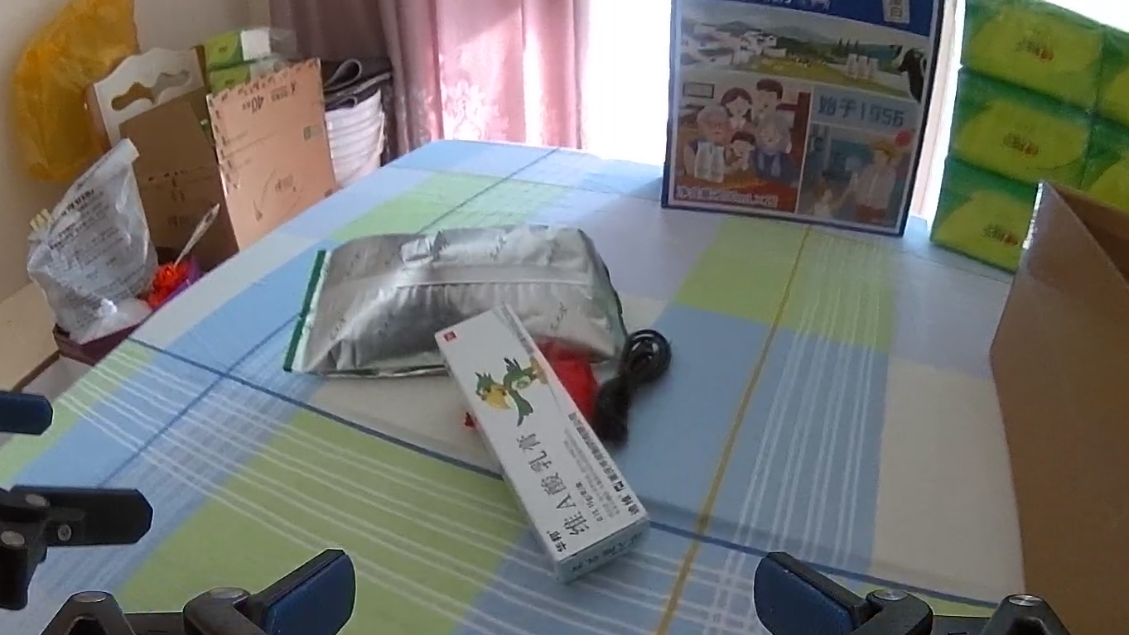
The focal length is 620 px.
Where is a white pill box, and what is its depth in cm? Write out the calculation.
Pixel: (581, 506)
Opposite edges: (497, 460), (582, 415)
Span in the image = sqrt((582 - 497)^2 + (460 - 415)^2) = 96 px
True span: about 3.8 cm
Distance from the camera = focal length * true span / span in the image = 620 * 3.8 / 96 = 24.5 cm
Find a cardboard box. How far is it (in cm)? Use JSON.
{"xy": [249, 151], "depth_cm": 101.7}
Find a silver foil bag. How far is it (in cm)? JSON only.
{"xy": [378, 304], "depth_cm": 32.6}
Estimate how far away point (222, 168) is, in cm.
95.6
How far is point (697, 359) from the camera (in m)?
0.344
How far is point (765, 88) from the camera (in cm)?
42.6
